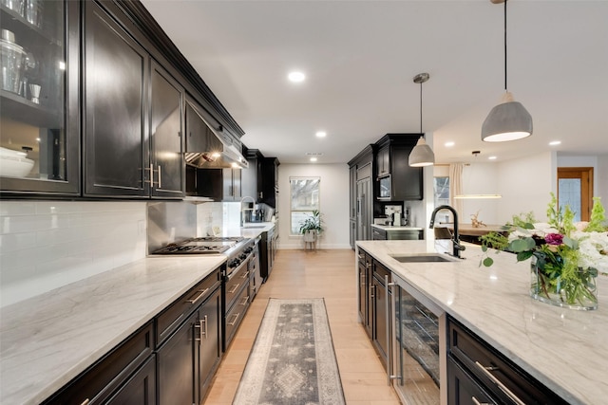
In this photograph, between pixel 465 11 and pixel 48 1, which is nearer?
pixel 48 1

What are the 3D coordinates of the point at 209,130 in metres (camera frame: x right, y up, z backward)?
(-0.89, 0.68, -2.37)

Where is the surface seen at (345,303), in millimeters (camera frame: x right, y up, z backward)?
(561, -1367, -3398)

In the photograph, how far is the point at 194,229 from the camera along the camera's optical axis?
3004mm

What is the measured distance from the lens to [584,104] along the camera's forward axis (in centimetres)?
308

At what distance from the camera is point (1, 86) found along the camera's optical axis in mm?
812

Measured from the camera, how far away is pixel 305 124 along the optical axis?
3699 mm

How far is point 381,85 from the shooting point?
2482 millimetres

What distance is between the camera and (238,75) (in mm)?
2244

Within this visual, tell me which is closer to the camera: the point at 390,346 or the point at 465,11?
the point at 465,11

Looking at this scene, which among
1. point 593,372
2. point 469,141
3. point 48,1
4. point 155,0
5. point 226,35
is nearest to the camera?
point 593,372

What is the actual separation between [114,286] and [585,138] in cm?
734

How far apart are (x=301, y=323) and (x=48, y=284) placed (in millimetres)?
2228

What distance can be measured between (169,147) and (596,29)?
10.1 ft

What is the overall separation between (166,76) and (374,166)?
4045 mm

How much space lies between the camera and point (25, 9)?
0.90 meters

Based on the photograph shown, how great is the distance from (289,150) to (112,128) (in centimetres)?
437

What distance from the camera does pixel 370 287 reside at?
90.8 inches

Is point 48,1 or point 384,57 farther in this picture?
point 384,57

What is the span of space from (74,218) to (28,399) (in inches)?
45.1

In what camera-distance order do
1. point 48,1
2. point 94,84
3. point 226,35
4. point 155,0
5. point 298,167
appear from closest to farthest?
1. point 48,1
2. point 94,84
3. point 155,0
4. point 226,35
5. point 298,167

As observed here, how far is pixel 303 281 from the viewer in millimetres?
4387

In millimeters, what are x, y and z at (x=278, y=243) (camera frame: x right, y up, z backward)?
(-743, -1205, -7387)
